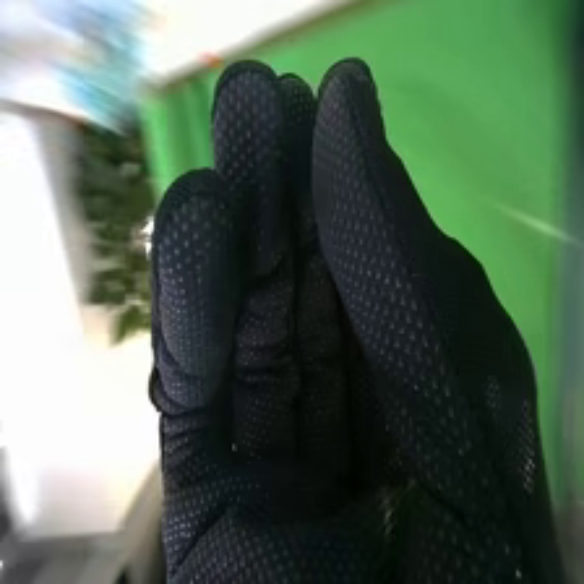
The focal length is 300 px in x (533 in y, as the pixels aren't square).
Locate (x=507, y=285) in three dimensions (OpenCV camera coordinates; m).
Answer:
(0.772, -0.009, 1.062)

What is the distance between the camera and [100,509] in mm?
2587

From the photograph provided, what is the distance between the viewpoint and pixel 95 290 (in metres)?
2.52

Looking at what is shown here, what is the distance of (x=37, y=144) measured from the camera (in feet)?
7.17

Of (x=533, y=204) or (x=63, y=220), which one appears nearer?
(x=533, y=204)

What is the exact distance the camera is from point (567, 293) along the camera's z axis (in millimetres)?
1056

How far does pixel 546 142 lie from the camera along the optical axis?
971 millimetres

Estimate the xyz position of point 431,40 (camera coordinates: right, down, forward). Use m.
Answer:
(0.450, -0.462, 0.962)

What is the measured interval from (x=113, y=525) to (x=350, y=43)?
293.3 centimetres

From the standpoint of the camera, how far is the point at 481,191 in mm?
1011

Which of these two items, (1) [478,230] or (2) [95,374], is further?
(2) [95,374]

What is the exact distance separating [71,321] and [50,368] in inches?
11.65

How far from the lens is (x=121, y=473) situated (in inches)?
101.69

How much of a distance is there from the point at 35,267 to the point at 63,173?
46.0cm

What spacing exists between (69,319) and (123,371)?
46.7 cm

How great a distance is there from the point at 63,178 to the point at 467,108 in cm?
276.2

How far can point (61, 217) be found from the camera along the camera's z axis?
2300mm

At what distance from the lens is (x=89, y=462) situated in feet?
8.29

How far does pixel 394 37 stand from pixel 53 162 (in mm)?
2551

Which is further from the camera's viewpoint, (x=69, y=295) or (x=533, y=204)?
(x=69, y=295)

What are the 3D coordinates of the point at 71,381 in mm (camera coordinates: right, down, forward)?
(-1852, 429, 2423)
